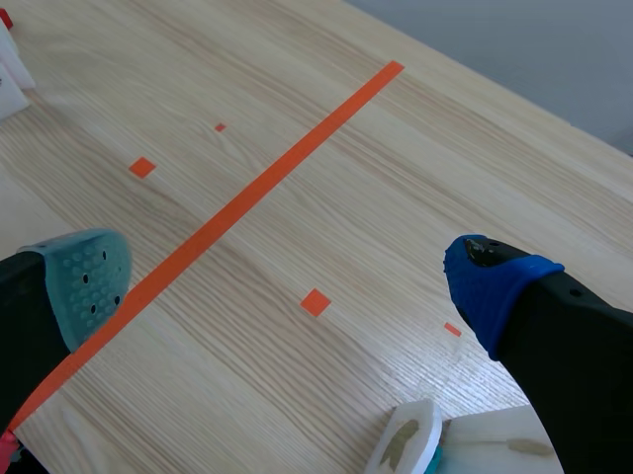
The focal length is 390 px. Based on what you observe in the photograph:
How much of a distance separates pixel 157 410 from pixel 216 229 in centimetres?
15.2

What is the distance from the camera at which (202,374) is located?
287 mm

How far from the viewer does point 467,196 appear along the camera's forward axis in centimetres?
40.3

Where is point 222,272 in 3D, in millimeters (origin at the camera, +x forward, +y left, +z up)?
(329, 86, -31)

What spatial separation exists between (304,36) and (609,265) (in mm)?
444

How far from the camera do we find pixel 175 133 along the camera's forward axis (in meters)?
0.40

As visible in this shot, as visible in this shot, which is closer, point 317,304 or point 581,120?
point 317,304

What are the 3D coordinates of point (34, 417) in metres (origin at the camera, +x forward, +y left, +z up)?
(0.261, 0.197, -0.125)

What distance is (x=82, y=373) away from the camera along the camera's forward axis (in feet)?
0.91

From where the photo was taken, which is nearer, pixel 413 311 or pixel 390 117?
pixel 413 311

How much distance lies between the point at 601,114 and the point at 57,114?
1.44 metres

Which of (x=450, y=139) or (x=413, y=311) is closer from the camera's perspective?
(x=413, y=311)

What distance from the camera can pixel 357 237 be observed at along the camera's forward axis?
36.3 cm

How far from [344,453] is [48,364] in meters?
0.24

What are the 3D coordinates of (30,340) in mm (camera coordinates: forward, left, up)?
(79, 60, -22)

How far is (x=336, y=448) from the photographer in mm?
274

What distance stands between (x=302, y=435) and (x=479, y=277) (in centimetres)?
22.9

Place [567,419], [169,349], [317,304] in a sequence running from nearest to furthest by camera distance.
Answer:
[567,419]
[169,349]
[317,304]

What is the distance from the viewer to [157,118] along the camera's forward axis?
0.41m

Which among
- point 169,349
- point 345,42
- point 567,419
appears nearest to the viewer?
point 567,419

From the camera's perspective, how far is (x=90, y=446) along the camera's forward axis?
25.6cm

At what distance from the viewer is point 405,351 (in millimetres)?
315

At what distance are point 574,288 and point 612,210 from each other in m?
0.43
